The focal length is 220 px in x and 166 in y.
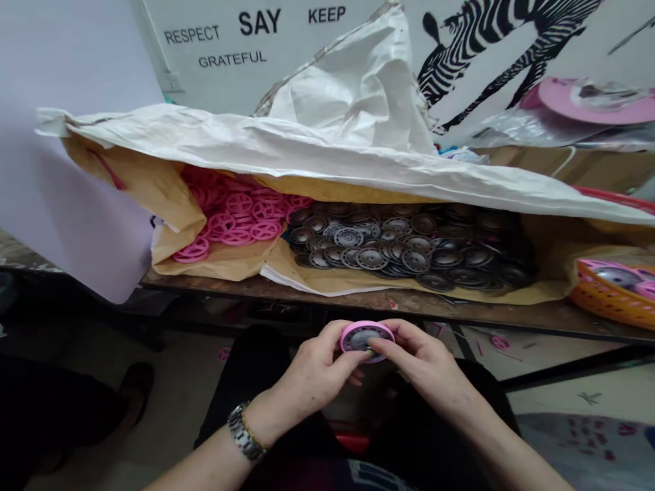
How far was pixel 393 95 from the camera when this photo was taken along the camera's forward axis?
576mm

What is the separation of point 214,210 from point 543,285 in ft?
2.25

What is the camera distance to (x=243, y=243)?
1.518 ft

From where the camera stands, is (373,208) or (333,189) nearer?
(333,189)

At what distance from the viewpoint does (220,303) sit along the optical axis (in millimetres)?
979

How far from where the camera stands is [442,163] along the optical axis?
0.833 feet

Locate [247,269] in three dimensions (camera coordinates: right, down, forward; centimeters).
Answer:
(-14.3, 5.5, 36.8)

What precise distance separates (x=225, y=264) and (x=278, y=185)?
0.22m

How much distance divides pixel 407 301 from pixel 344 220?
24.1cm

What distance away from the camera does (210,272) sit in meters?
0.36

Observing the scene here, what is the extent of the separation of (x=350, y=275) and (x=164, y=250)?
347 mm

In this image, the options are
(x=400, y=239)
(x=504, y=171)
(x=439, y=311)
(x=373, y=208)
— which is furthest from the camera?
(x=373, y=208)

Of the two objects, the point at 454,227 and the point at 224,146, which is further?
the point at 454,227

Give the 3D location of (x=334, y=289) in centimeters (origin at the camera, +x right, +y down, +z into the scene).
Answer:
(1.0, 9.7, 36.4)

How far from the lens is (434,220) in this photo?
48.7cm

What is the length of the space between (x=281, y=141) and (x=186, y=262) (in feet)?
1.12

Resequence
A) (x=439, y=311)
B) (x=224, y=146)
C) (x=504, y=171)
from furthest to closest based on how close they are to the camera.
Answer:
1. (x=439, y=311)
2. (x=504, y=171)
3. (x=224, y=146)

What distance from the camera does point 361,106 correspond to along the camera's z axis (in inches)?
22.45

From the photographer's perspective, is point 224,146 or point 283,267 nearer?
point 224,146

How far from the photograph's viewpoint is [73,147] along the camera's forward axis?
9.39 inches

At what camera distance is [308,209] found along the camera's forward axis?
540 millimetres

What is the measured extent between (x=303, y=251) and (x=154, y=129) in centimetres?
33.6

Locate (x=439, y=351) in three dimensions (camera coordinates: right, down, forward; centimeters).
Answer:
(11.5, 14.6, 24.1)
